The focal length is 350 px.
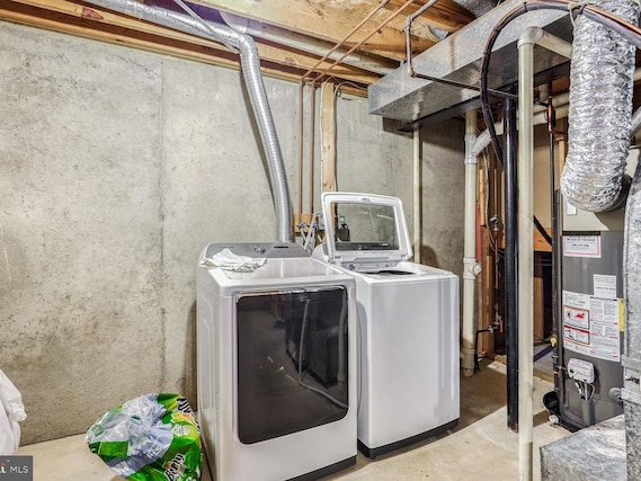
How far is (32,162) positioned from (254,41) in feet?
5.04

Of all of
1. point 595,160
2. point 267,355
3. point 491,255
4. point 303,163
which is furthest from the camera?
point 491,255

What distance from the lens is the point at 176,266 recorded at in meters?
2.32

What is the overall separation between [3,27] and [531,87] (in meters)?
2.70

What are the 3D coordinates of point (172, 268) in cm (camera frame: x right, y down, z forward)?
(-99, 19, 231)

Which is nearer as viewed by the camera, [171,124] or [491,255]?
[171,124]

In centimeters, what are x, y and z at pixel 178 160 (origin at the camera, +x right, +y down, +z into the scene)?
(-95, -54, 232)

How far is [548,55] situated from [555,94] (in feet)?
3.12

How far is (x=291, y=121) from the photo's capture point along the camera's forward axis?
269 centimetres

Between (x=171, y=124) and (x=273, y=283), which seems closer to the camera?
(x=273, y=283)

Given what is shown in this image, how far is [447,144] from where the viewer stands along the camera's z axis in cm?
341

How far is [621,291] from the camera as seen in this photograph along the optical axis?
70.1 inches

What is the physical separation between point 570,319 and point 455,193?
172 cm

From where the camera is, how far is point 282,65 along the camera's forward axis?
8.57 feet

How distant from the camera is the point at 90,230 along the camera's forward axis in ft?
6.89

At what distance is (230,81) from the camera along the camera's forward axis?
2467mm

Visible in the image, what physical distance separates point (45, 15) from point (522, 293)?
9.36ft

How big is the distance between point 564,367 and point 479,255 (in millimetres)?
1447

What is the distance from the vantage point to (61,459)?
73.3 inches

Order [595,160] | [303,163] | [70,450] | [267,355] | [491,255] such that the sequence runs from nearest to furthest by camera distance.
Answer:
[595,160] < [267,355] < [70,450] < [303,163] < [491,255]

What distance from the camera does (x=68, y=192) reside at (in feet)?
6.72

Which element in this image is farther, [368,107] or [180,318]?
[368,107]

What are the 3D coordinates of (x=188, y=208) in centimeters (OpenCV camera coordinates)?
(-90, -21, 235)
